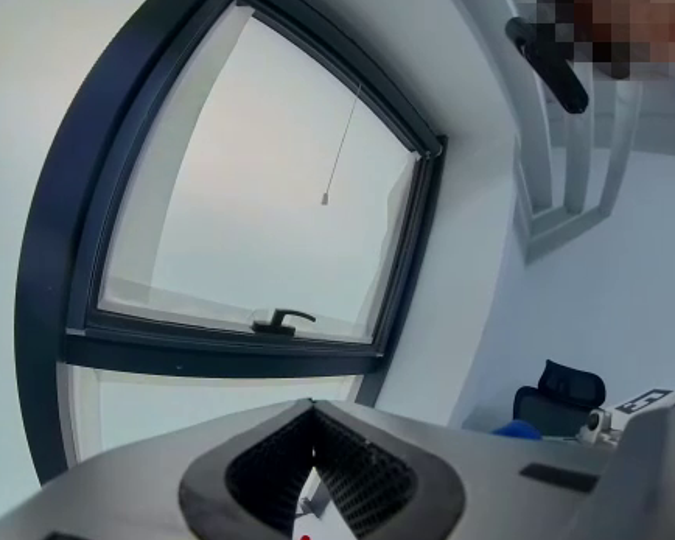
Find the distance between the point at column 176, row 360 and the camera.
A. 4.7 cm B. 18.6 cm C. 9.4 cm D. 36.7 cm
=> D
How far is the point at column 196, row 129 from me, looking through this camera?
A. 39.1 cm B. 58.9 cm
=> A
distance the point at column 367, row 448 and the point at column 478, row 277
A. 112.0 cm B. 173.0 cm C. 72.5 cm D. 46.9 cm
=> C
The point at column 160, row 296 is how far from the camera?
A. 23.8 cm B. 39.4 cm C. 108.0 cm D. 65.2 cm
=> B
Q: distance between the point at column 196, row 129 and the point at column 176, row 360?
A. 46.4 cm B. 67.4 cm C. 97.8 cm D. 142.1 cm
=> A
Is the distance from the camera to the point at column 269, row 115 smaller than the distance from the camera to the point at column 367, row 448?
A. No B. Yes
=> A
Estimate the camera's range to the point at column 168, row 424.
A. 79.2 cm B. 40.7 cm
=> B
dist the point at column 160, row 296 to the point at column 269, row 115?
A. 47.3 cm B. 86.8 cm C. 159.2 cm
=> A
